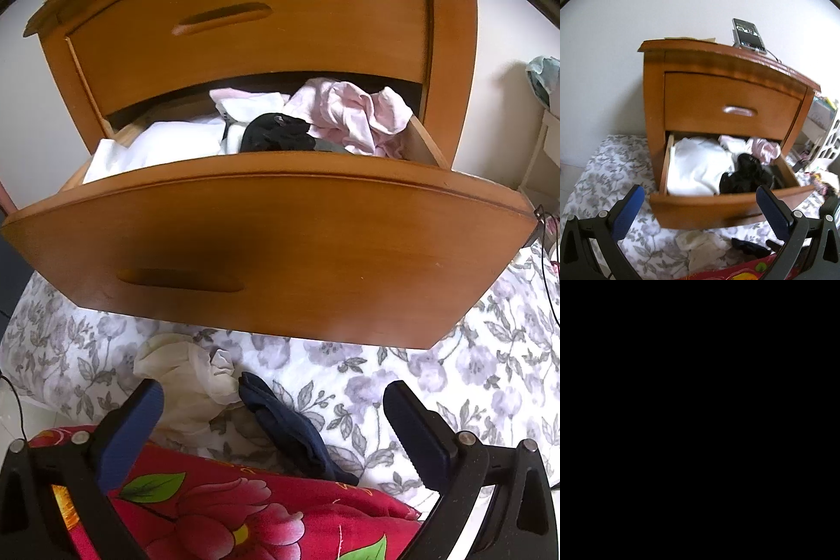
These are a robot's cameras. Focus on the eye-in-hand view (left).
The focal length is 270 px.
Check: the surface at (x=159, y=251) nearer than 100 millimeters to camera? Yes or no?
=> No
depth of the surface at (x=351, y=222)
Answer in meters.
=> That's 0.102 meters.
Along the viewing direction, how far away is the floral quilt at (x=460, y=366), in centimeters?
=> It's about 28.6 centimeters away.
